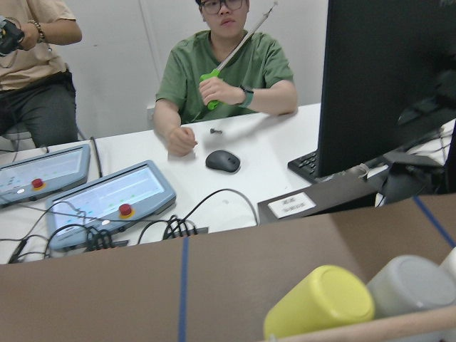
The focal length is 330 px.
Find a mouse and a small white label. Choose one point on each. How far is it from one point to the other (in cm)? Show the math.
Mouse: pixel (221, 159), depth ≈ 90.6 cm
Small white label: pixel (293, 204), depth ≈ 65.1 cm
Difference in the image plane ≈ 17.8 cm
Depth difference = 90.6 − 65.1 = 25.5 cm
Straight-line distance = √(difference in the image plane² + depth difference²) = √(17.8² + 25.5²) = 31.1 cm
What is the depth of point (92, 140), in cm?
111.9
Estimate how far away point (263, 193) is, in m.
0.805
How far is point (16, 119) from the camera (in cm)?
143.5
